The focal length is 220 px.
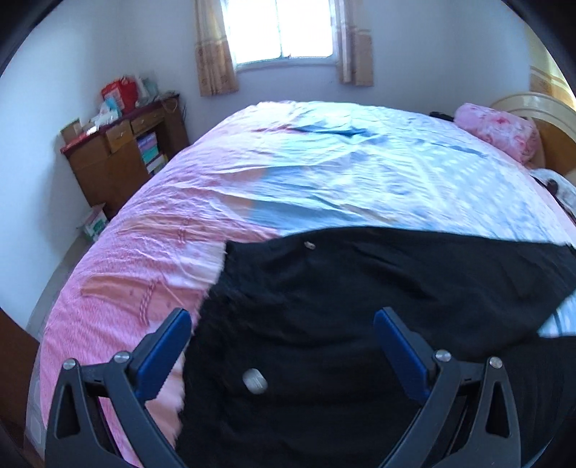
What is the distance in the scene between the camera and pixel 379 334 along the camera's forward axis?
0.334ft

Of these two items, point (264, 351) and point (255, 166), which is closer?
point (264, 351)

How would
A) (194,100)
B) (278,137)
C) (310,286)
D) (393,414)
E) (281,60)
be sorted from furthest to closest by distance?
(194,100) > (281,60) > (278,137) > (310,286) > (393,414)

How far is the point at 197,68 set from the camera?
149.4 centimetres

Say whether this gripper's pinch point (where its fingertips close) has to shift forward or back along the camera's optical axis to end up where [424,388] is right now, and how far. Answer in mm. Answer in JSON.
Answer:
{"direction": "back", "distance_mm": 76}

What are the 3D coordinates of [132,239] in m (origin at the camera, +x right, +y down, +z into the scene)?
(-0.217, -0.009, 0.270)

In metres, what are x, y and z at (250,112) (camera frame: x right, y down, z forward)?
(-0.148, -0.656, 0.934)

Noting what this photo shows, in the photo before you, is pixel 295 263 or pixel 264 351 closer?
pixel 264 351

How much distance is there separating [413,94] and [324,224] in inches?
86.30

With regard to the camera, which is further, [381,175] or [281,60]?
[281,60]

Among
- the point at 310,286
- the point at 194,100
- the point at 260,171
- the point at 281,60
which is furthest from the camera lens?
the point at 194,100

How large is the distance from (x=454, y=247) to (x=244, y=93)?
2153 millimetres

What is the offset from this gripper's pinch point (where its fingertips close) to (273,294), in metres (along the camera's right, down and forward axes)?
(-0.006, 0.010, 0.070)

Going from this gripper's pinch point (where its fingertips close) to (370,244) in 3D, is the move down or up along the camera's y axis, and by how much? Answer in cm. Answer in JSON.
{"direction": "up", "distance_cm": 3.6}

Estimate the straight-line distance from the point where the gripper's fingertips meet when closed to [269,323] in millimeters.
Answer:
57

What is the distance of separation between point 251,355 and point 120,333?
0.501 ft

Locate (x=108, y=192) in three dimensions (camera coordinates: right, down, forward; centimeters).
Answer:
(-127.5, -39.4, 123.0)

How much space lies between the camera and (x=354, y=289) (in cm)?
20.7

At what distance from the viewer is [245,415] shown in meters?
0.130

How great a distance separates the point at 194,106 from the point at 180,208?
2.130m

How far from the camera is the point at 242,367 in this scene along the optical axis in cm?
15.5

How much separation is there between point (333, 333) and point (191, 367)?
121 millimetres

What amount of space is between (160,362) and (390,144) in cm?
65.5

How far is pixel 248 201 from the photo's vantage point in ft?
1.067

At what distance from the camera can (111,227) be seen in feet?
1.089

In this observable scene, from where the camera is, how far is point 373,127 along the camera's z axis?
0.638 m

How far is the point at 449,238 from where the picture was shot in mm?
255
